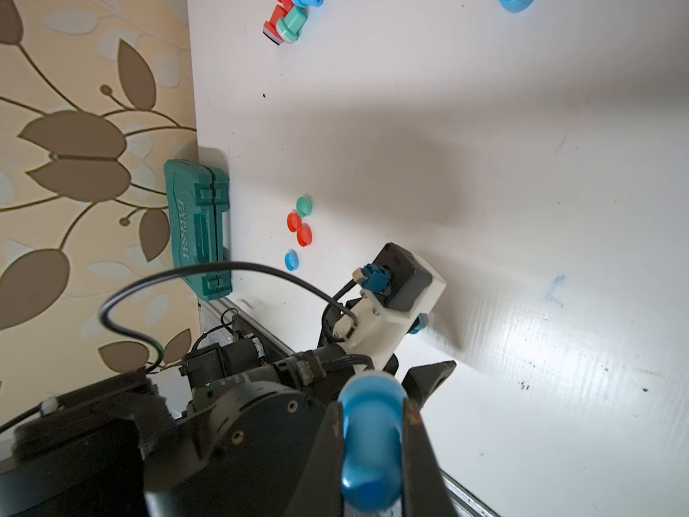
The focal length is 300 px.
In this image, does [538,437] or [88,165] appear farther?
[88,165]

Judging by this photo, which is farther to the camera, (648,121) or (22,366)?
(22,366)

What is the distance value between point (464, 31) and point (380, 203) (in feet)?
0.506

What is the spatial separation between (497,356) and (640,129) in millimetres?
182

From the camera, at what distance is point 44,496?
0.482ft

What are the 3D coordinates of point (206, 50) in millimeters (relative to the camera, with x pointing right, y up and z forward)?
(-236, 336, 534)

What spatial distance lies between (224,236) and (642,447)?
2.047 feet

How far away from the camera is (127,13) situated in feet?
1.922

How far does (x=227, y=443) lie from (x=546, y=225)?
9.19 inches

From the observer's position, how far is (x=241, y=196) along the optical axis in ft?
1.721

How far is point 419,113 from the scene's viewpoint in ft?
0.866

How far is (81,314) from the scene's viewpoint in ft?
2.183

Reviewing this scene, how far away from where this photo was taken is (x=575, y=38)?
177 mm

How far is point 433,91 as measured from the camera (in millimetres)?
252

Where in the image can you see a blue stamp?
(371, 446)

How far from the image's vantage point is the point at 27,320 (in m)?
0.619

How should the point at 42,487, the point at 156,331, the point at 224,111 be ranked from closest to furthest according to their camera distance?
1. the point at 42,487
2. the point at 224,111
3. the point at 156,331

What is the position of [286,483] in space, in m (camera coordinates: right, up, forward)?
(-0.026, -0.096, 0.141)
